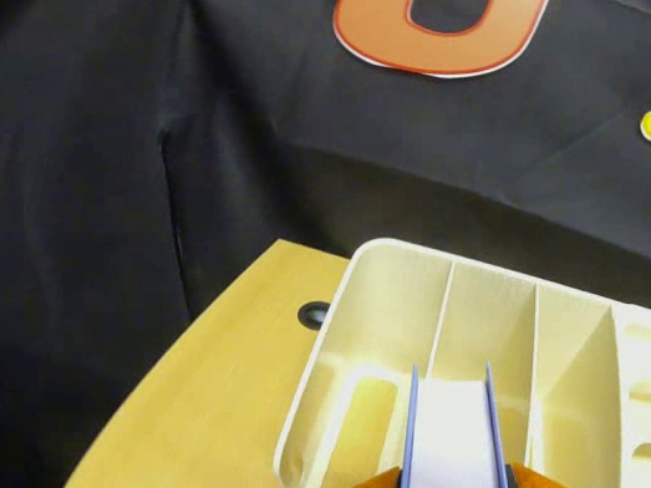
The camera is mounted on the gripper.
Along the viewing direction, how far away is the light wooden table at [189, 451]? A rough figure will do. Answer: 33cm
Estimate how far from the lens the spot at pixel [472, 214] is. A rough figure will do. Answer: 50cm
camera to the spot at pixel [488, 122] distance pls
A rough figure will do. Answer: 44cm
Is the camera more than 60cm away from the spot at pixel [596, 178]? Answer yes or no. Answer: no
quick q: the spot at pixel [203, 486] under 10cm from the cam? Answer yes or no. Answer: no
